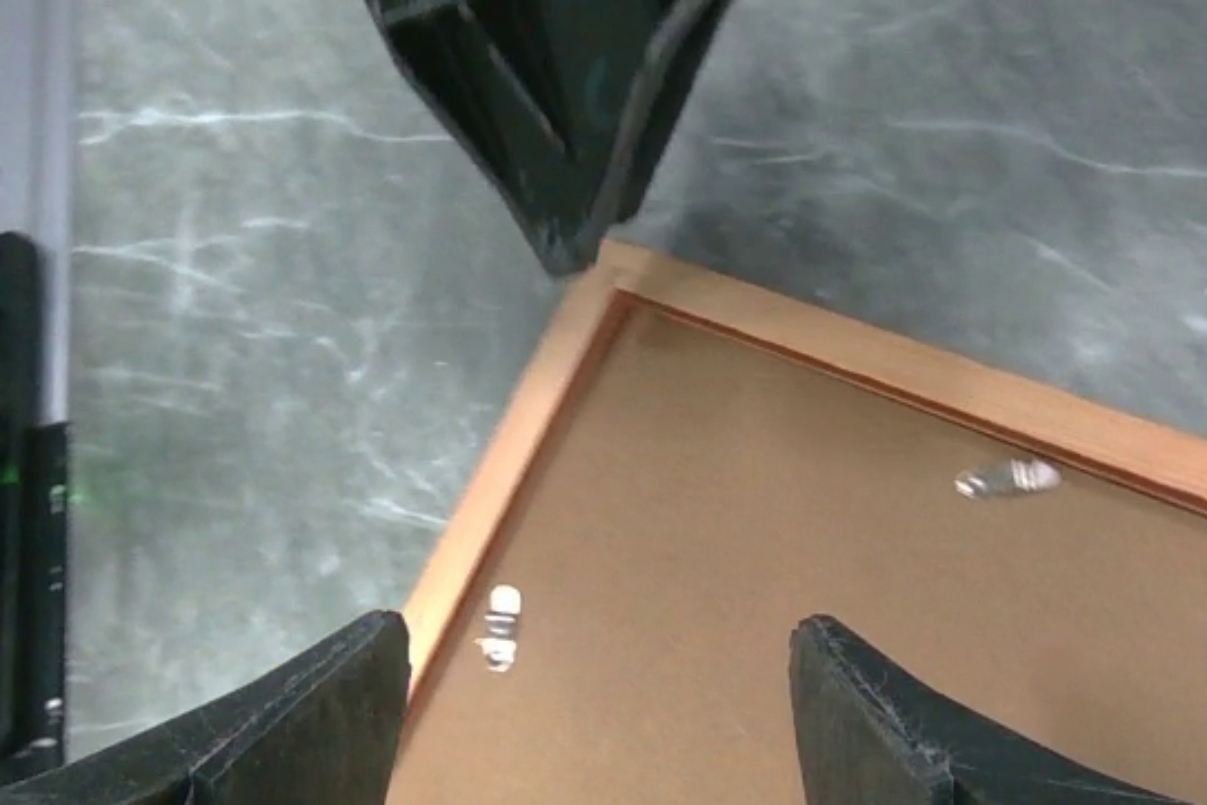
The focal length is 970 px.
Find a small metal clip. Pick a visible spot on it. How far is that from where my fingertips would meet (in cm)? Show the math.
Where the fingertips would meet: pixel (598, 637), depth ≈ 14.9 cm
Small metal clip: pixel (1014, 476), depth ≈ 24.7 cm
Forward = object depth - fingertip depth = 24.7 - 14.9 = 9.8 cm
Right of the fingertips ≈ 10.3 cm
Down from the fingertips ≈ -2.9 cm
Distance = √(forward² + right² + down²) = √(9.8² + 10.3² + (-2.9)²) = 14.5 cm
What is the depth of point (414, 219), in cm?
33.3
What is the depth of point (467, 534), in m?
0.277
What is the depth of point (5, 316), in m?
0.362
